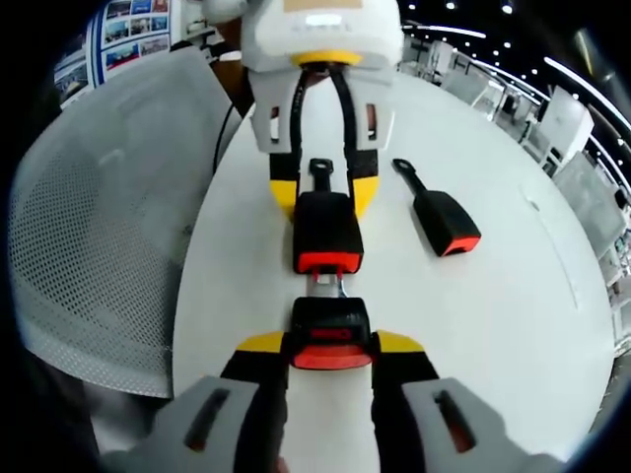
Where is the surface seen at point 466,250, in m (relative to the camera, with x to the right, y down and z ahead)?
(0.147, 0.009, 0.176)

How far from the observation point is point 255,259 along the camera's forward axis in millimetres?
167

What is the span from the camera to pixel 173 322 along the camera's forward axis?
139 millimetres

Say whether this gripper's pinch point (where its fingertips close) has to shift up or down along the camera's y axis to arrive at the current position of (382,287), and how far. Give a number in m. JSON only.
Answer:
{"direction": "up", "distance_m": 0.026}

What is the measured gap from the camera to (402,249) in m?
0.183

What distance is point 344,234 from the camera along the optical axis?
151 mm

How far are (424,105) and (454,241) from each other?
62.2 centimetres

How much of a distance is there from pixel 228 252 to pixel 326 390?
0.441 feet

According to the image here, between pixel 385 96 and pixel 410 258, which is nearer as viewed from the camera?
pixel 385 96

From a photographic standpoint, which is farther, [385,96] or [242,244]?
[242,244]

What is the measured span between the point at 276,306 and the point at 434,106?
79.9cm

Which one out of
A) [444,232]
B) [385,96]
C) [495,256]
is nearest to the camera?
[385,96]

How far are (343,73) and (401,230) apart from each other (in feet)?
0.493

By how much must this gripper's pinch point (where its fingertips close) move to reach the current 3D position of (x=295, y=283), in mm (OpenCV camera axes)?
(-25, -30, 32)

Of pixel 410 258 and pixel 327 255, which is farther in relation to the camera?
pixel 410 258

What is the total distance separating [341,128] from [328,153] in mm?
93

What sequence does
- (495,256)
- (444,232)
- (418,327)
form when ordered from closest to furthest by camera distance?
(418,327), (444,232), (495,256)

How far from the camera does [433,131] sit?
0.378 meters

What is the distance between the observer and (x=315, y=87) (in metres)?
0.502

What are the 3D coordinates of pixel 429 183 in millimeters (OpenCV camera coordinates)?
(144, -79, 249)

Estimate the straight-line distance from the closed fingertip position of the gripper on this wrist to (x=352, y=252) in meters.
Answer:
0.059

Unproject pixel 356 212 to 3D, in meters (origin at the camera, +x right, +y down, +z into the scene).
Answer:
(0.029, -0.025, 0.174)

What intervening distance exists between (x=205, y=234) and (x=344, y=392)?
0.585 ft

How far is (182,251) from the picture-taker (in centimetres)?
18.2

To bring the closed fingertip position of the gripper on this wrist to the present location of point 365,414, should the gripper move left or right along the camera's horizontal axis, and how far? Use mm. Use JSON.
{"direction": "right", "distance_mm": 25}

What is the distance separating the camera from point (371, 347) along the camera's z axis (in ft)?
0.353

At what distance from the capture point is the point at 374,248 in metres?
0.181
